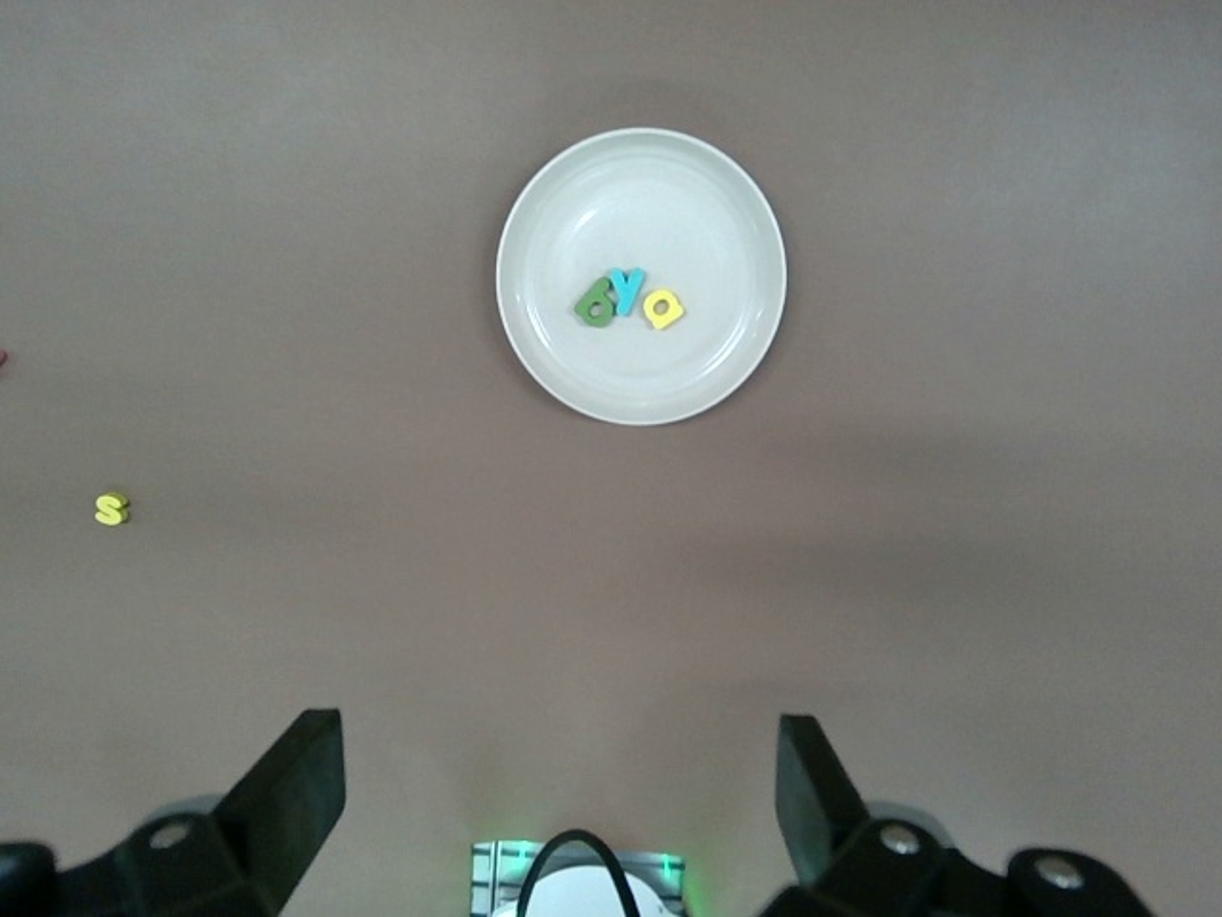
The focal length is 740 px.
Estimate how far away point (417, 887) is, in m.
0.688
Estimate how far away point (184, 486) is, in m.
0.577
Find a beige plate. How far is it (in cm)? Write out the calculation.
Location: (711, 201)
Edges: (641, 128), (641, 425)
Span in pixels = 425 − 128 = 297 px
True span ≈ 19.9 cm
Distance from the camera = focal length × true span ÷ span in pixels = 740 × 19.9 ÷ 297 = 49.6 cm
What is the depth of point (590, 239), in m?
0.516
